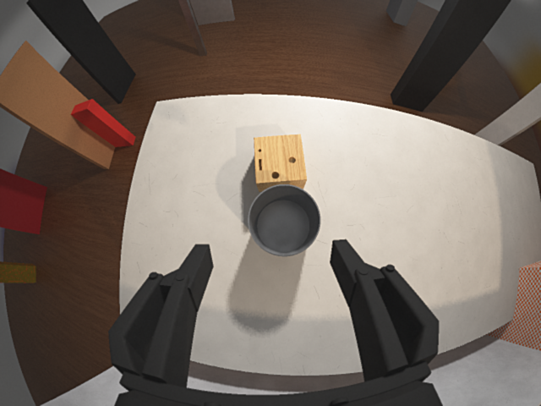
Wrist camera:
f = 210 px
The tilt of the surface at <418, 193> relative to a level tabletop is 0 degrees.
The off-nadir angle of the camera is 12 degrees.
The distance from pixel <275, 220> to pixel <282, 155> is 4.7 in.
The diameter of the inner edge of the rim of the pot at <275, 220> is 4.1 in.
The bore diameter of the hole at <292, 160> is 0.5 in.
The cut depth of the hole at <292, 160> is 0.2 in.
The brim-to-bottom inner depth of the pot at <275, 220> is 3.4 in.
